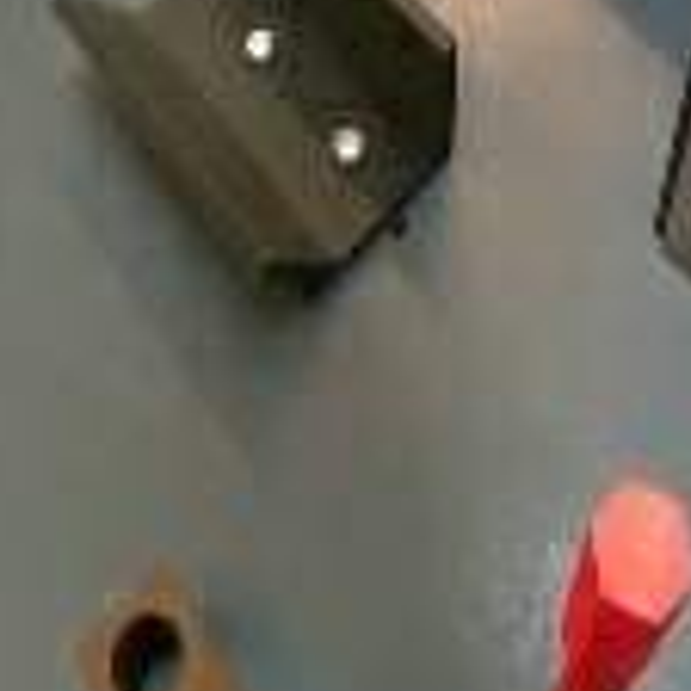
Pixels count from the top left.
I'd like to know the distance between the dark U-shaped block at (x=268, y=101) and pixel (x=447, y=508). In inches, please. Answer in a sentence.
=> It's about 5.2 inches.
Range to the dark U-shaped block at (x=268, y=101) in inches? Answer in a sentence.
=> The dark U-shaped block at (x=268, y=101) sits about 14.1 inches away.
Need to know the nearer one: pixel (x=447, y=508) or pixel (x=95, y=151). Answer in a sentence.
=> The closer one is pixel (x=447, y=508).
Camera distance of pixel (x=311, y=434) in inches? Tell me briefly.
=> Looks like 12.6 inches.
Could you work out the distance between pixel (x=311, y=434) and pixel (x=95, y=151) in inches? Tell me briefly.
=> 4.8 inches
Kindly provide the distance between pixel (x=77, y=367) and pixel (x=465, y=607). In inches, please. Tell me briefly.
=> Close to 5.6 inches.
